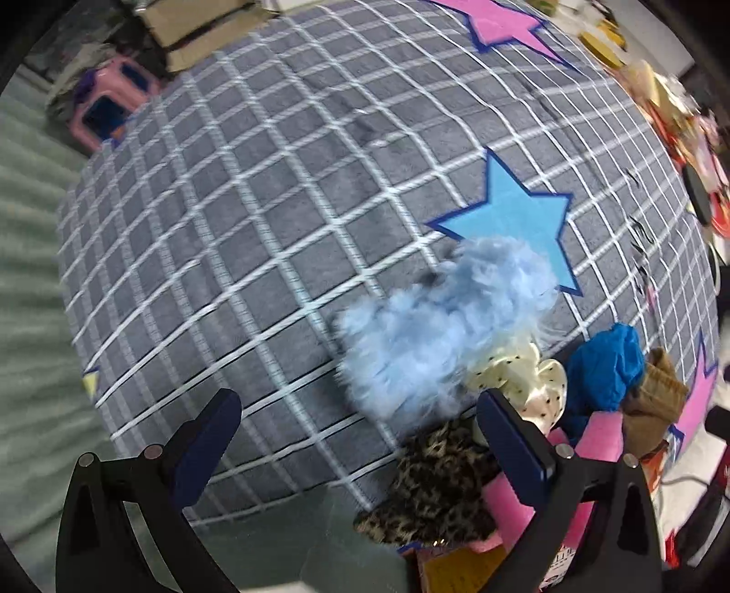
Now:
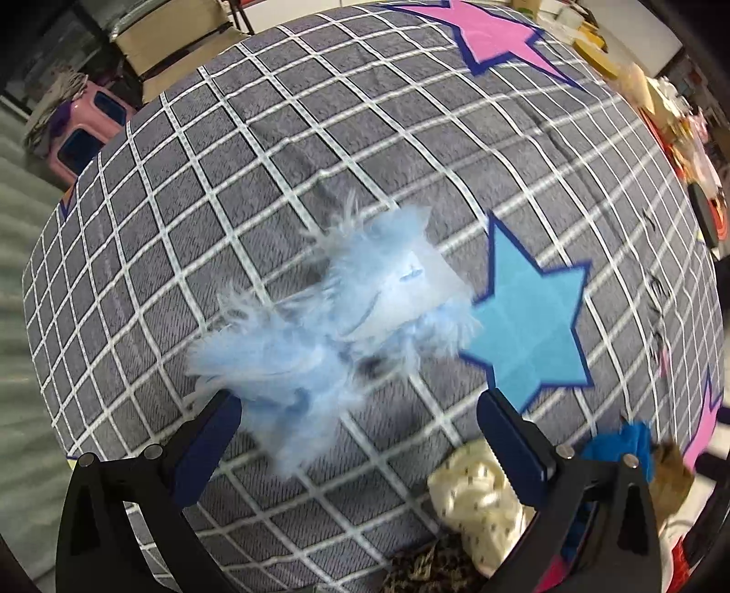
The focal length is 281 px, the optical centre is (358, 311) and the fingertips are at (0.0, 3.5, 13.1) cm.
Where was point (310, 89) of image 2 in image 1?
[348, 55]
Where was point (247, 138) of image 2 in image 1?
[298, 86]
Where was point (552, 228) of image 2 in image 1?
[538, 164]
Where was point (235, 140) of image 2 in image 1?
[288, 87]
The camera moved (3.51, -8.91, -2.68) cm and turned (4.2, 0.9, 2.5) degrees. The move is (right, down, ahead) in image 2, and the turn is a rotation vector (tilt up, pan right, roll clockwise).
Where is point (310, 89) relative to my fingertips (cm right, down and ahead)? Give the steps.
In image 1: (348, 55)
Lens distortion: too large to triangulate
Depth by eye ~ 17.6 cm
Right of the camera ~ -4.0 cm
Down from the camera ~ -18.4 cm
From the fingertips = (right, down, depth) - fingertips = (-4.0, -18.4, 17.6) - (0.0, 3.5, 13.1) = (-4.0, -21.9, 4.5) cm
Between the fingers? no
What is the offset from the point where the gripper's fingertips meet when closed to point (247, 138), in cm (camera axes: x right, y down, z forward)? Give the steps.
In image 1: (298, 86)
Lens distortion: too large to triangulate
Depth by eye ~ 17.4 cm
Right of the camera ~ -8.6 cm
Down from the camera ~ -13.4 cm
From the fingertips = (right, down, depth) - fingertips = (-8.6, -13.4, 17.4) - (0.0, 3.5, 13.1) = (-8.6, -16.9, 4.3) cm
Between the fingers? no
